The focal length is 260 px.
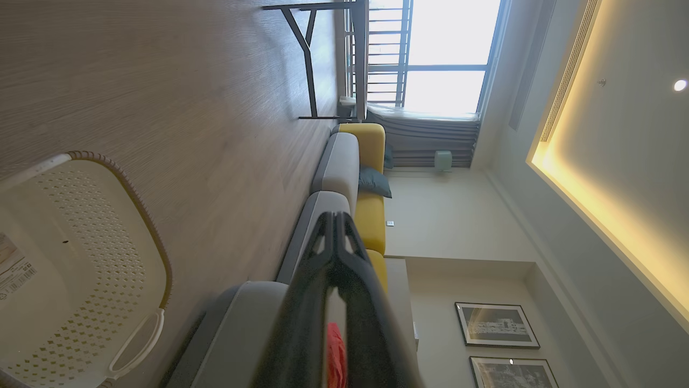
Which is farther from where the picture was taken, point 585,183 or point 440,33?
point 440,33

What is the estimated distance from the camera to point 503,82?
3.284 meters

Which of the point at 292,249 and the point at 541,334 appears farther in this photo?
the point at 541,334

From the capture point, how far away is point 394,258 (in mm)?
2606

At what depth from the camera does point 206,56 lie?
2.611 ft

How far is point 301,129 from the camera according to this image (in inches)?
73.62

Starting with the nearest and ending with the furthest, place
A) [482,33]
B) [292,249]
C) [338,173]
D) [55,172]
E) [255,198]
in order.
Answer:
[55,172] → [255,198] → [292,249] → [338,173] → [482,33]

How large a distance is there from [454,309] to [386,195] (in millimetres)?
1303

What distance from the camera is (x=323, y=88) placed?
258.0 centimetres

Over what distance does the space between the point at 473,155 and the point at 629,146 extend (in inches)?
85.19

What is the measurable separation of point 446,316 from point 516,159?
215.0cm

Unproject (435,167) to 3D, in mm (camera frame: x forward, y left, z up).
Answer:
(3993, -1428, 276)

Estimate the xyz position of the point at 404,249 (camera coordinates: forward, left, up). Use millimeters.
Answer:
(2695, -643, -648)

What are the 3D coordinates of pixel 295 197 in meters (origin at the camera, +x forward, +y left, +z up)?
(1.742, 0.307, -0.076)

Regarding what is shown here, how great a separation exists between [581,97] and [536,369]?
233.2cm

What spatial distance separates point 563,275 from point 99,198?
3.220 m

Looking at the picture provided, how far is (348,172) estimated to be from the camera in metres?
2.258

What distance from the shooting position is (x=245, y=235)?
1061 millimetres

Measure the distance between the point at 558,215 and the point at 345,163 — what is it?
2.148 meters

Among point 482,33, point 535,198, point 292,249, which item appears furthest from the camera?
point 482,33

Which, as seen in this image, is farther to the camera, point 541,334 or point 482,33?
point 482,33

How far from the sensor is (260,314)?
70.5cm

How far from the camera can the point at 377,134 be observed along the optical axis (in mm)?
3047
